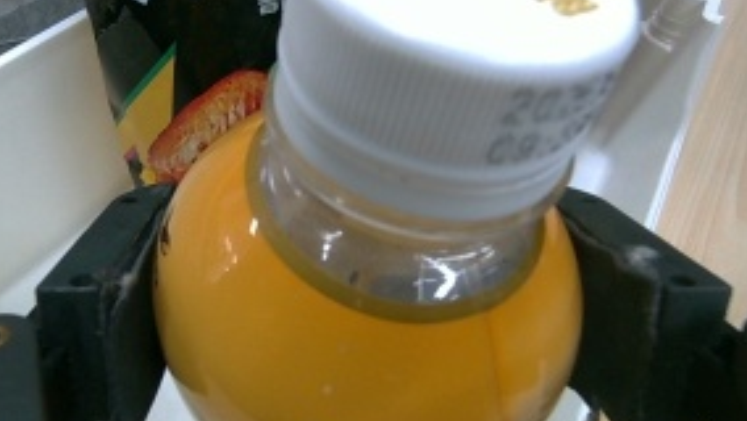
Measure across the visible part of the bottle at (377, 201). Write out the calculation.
Real size ≈ 5.2 cm
Edge pixels: (194, 166), (566, 237)
Size in the image = √((566 − 194)² + (237 − 166)²) = 379 px
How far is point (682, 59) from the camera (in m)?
0.245
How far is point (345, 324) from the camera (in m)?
0.064
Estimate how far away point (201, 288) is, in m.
0.071
